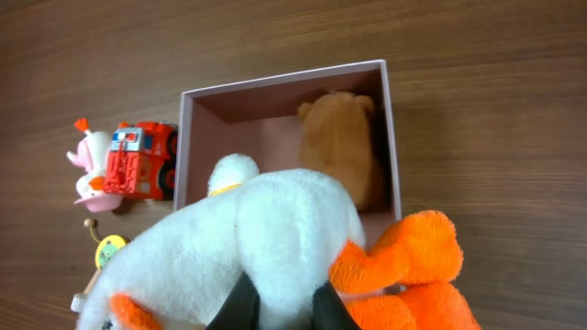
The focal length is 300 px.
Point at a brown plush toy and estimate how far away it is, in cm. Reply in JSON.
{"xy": [337, 154], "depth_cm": 24.1}
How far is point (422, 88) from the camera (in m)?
0.32
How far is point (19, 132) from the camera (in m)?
0.49
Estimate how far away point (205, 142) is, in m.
0.32
